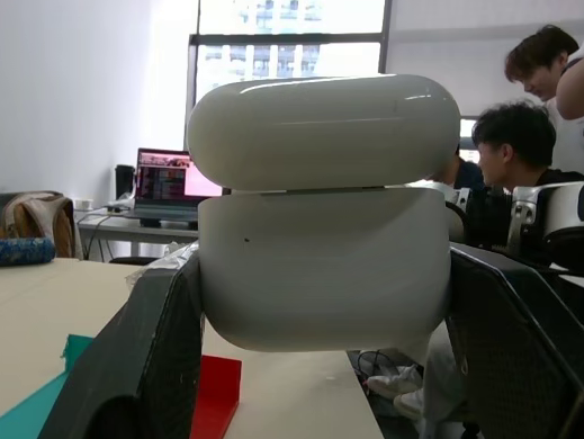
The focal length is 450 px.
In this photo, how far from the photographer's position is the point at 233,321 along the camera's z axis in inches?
3.51

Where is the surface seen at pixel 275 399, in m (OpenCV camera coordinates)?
(-0.015, 0.150, 0.365)

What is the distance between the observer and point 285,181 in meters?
0.086

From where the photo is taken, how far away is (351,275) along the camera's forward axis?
3.44 inches

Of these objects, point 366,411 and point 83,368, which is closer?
point 83,368

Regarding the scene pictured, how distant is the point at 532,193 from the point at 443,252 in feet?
1.001

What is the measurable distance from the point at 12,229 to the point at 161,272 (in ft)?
3.701

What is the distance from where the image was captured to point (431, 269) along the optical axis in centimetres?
8.8

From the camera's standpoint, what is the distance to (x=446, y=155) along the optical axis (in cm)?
8.6

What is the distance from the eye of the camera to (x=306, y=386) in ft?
1.278

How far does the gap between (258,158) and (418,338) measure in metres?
0.048

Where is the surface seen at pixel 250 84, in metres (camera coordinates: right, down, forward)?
(-0.008, -0.025, 0.084)

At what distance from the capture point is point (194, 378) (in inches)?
3.26

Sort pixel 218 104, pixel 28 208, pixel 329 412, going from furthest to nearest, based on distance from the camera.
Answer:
pixel 28 208, pixel 329 412, pixel 218 104

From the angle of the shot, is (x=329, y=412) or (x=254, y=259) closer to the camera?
(x=254, y=259)

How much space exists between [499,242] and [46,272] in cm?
69.1

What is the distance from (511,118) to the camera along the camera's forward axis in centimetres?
118.4
